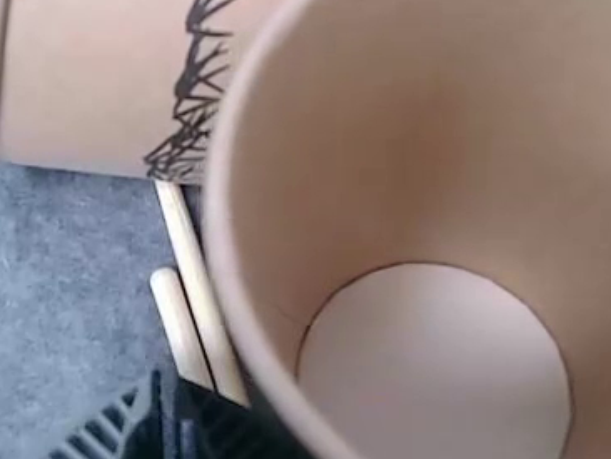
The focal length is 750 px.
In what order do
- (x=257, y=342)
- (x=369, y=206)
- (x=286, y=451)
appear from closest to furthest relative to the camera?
(x=257, y=342), (x=286, y=451), (x=369, y=206)

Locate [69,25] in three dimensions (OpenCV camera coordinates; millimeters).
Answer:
(-32, -28, 103)

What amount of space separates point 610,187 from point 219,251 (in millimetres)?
69

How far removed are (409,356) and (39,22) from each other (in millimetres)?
88

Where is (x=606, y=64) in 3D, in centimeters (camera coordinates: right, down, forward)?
(3.9, -2.2, 10.6)

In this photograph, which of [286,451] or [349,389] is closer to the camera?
[286,451]

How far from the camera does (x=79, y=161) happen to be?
5.08 inches

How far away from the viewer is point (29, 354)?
5.63 inches

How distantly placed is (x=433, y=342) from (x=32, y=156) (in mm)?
81

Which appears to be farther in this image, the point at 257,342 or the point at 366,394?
the point at 366,394

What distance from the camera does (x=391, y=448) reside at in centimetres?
13.9

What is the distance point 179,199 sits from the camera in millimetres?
158

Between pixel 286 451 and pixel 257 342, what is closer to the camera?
pixel 257 342

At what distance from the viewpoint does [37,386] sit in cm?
14.2

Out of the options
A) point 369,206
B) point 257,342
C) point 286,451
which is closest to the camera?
point 257,342

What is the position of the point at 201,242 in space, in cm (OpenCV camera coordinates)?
(-2.2, 0.3, 16.1)

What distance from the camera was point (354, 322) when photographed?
145mm

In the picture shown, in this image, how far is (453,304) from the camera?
0.148 metres

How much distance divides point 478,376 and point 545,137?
0.049m

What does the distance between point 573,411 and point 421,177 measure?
53 mm

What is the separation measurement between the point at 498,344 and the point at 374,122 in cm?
5.8

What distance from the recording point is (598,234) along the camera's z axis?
0.409 ft

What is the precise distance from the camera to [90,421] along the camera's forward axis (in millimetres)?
108
